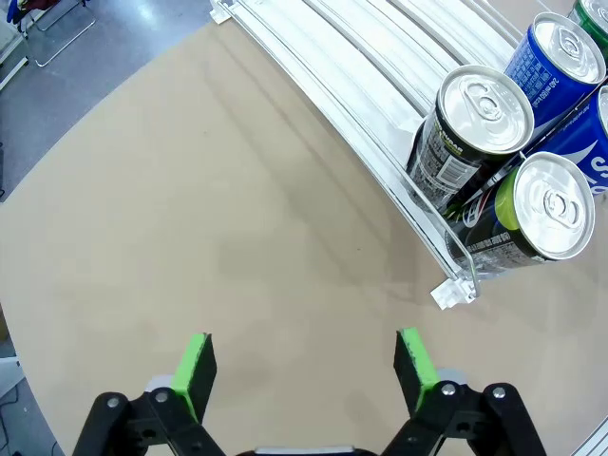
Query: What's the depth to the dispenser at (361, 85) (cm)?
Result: ~28.2 cm.
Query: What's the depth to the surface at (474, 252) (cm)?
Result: ~18.8 cm.
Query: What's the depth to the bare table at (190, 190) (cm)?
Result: ~28.9 cm.
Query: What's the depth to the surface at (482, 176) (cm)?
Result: ~16.5 cm.
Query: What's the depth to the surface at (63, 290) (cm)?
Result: ~28.8 cm.
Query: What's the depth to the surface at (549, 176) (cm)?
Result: ~13.2 cm.
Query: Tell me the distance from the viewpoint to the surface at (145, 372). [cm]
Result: ~26.4 cm.
